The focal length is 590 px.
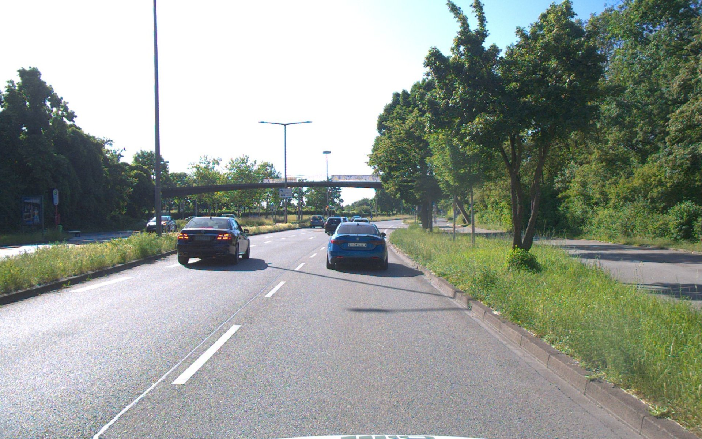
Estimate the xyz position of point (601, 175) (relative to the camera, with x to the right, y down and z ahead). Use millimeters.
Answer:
(13772, -2202, 33249)

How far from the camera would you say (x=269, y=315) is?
9496mm

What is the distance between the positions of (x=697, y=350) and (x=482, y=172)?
65.3 ft

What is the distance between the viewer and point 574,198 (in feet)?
114

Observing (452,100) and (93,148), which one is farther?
(93,148)

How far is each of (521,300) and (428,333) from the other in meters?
1.61

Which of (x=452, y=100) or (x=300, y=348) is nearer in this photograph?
(x=300, y=348)

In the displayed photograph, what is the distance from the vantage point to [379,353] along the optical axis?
6.91 m

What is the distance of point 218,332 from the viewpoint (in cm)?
795

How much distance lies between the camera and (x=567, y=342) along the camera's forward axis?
6497 millimetres

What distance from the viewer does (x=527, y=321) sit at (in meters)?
8.02

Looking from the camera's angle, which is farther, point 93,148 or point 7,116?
point 93,148

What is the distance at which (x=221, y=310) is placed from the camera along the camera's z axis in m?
9.98

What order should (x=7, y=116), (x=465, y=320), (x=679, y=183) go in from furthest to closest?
(x=7, y=116)
(x=679, y=183)
(x=465, y=320)

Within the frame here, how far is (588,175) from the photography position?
33.4 metres

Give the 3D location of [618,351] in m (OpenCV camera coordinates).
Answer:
(2.32, 1.15, 5.24)

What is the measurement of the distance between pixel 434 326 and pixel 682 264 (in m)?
10.3

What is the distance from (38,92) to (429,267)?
48.0 metres

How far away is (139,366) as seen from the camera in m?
6.20

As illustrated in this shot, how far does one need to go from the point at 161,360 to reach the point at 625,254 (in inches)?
687

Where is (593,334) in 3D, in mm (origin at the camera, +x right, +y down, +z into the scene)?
(2306, 1102, 5747)

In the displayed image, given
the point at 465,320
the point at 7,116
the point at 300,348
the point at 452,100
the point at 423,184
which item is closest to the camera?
the point at 300,348

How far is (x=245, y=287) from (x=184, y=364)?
22.6 ft
